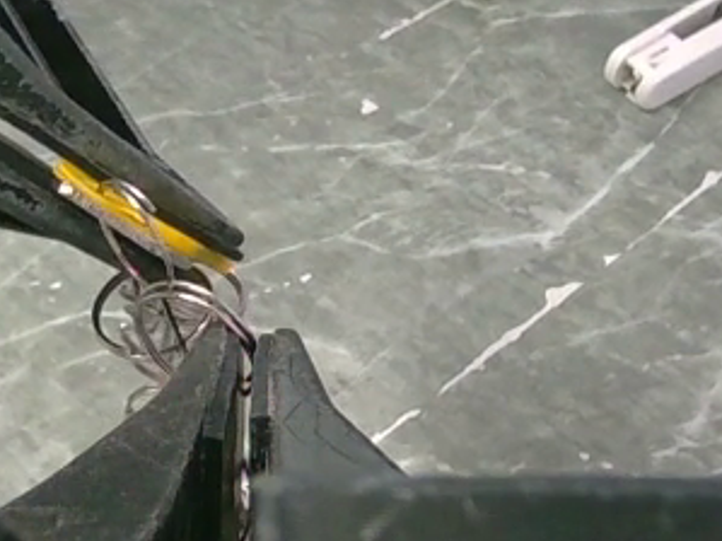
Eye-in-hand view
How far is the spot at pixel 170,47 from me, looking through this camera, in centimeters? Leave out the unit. 65.1
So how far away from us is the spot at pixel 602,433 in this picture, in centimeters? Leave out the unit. 46.3
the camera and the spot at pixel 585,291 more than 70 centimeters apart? no
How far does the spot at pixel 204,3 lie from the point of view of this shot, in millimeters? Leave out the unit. 678
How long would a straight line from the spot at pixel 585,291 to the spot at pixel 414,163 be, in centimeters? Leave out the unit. 13.0
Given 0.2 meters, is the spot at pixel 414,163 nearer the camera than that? no
